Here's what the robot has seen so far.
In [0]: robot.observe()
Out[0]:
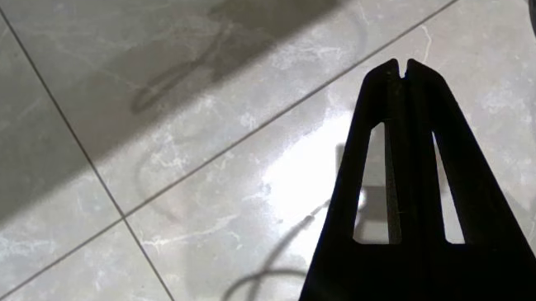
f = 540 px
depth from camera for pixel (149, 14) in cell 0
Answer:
29.5 in
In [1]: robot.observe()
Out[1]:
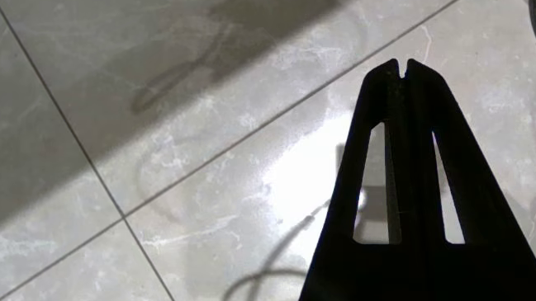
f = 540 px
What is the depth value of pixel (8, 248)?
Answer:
30.3 in
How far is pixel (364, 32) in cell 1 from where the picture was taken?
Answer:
27.8 in
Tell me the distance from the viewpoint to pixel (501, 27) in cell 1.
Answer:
26.4 in
